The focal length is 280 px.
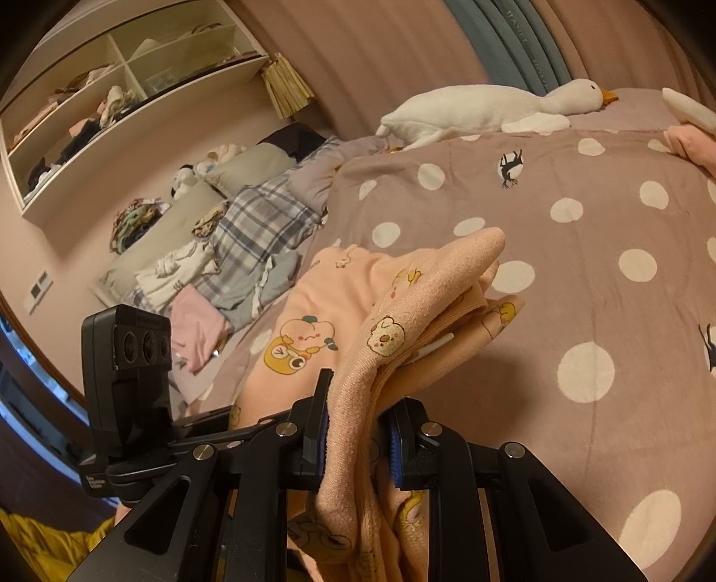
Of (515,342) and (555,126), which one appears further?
(555,126)

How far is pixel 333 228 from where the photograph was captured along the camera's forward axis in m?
0.723

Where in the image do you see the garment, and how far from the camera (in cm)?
[403, 323], 8.1 cm

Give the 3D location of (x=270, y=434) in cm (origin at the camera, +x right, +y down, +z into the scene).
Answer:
(-2.7, 3.9, 7.6)

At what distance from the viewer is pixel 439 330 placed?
0.091 meters

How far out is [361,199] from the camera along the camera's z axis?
65.9cm

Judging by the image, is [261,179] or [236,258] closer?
[236,258]

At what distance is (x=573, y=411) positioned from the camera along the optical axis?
0.570 ft

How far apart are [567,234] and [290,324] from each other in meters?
0.412

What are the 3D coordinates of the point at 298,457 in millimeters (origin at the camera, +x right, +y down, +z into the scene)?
(-18, 45, 73)

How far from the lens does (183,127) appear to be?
971 millimetres

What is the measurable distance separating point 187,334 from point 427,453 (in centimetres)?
74.0

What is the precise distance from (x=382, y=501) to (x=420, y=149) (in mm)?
682

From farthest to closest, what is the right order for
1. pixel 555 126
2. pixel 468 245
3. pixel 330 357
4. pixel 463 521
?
1. pixel 555 126
2. pixel 330 357
3. pixel 468 245
4. pixel 463 521

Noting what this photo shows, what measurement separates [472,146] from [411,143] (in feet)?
0.677

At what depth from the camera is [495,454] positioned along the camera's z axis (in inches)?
2.72

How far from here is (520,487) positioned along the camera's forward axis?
5.0 cm

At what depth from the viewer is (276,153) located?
1101 mm
